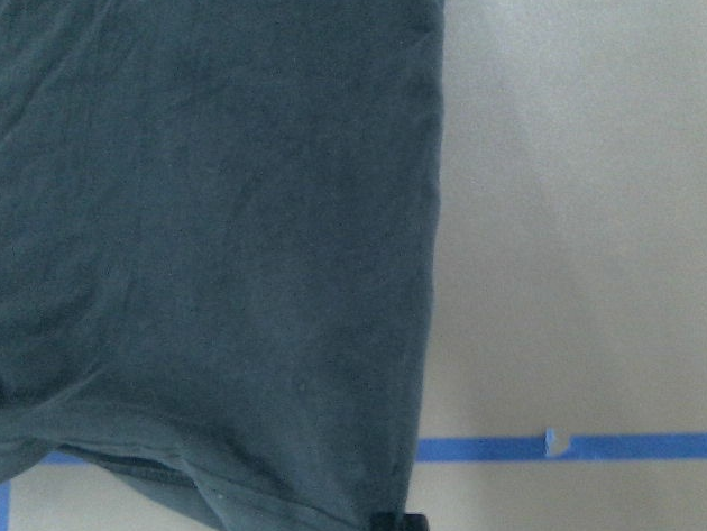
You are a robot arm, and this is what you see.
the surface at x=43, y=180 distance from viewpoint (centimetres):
26
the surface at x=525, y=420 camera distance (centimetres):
21
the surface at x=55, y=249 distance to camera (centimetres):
25
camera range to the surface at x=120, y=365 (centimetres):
23
